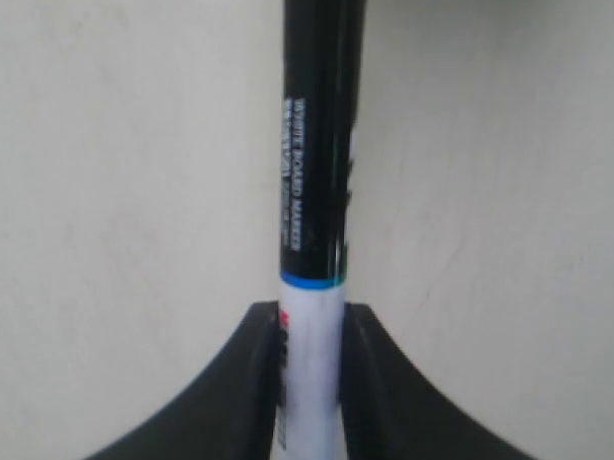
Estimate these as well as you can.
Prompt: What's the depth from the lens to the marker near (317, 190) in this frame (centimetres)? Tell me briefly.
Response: About 8.9 cm.

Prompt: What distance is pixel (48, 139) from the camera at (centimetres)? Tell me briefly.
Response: Looks like 14.0 cm.

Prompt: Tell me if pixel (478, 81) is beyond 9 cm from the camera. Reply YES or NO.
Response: YES

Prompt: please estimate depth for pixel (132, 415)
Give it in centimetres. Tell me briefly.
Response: Approximately 18.9 cm.

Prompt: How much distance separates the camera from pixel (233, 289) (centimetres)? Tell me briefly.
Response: Roughly 16.2 cm from the viewpoint.

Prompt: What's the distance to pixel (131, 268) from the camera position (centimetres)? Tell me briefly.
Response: Maybe 15.9 cm.

